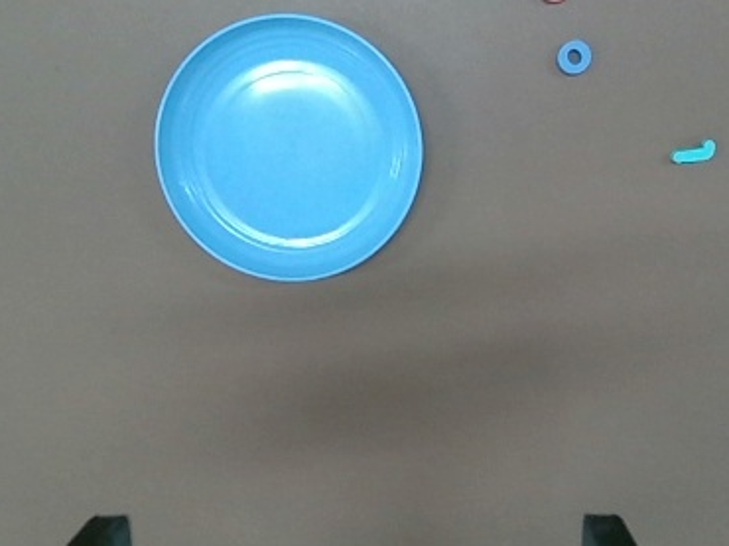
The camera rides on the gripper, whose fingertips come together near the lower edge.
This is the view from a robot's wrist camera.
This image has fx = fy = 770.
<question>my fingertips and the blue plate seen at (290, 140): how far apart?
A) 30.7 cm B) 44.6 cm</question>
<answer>B</answer>
